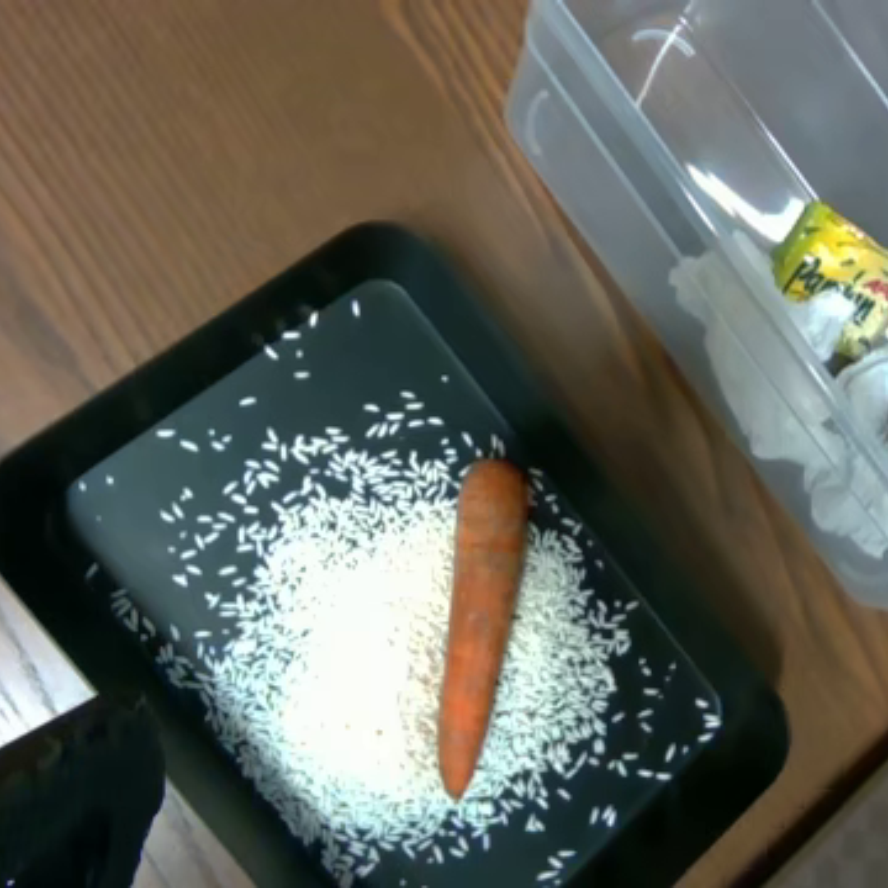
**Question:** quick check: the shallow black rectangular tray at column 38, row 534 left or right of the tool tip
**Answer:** left

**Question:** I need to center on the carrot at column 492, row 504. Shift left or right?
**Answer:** left

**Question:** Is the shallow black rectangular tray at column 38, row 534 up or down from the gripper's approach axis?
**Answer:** down

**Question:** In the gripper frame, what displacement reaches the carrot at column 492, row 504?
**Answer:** left 1.5 cm, down 8.5 cm, forward 19.8 cm

